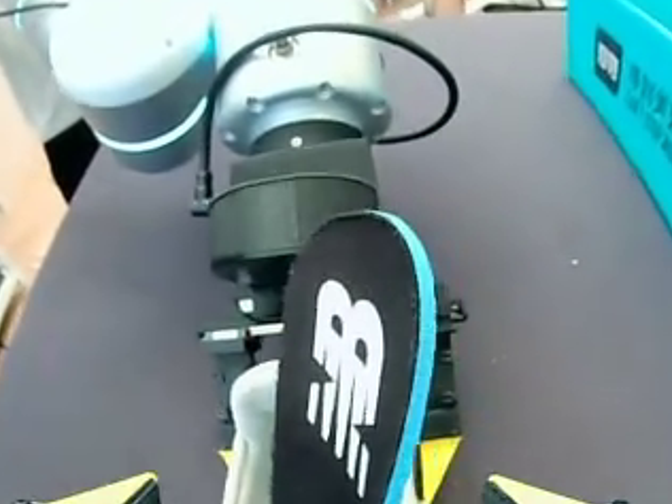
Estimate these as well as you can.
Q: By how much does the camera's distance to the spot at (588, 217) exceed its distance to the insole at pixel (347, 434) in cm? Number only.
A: 19.5
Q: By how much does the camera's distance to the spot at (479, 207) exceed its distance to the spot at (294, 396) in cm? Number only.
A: 20.2
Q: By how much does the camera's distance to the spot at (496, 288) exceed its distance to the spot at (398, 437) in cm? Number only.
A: 18.8
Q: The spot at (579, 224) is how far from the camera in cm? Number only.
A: 31.3
